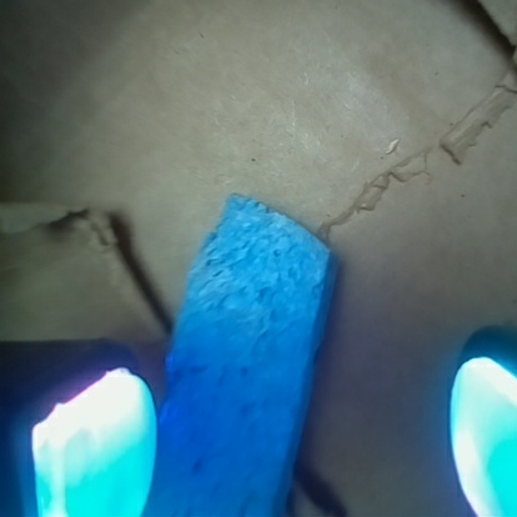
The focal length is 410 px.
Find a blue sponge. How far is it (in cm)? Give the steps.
Position in the image: (261, 279)
Edge pixels: (172, 350), (311, 380)
Apparent span = √((311 - 172)² + (380 - 350)²) = 142 px
Actual span ≈ 2.6 cm
Depth = focal length × actual span / apparent span = 410 × 2.6 / 142 = 7.5 cm
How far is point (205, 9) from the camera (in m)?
0.095
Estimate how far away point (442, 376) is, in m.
0.094
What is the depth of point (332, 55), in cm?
9.5
